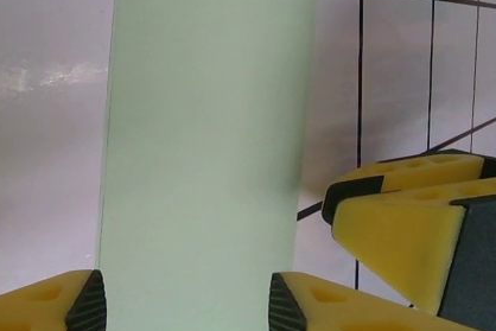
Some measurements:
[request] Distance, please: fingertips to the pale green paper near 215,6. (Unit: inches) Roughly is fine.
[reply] 4 in
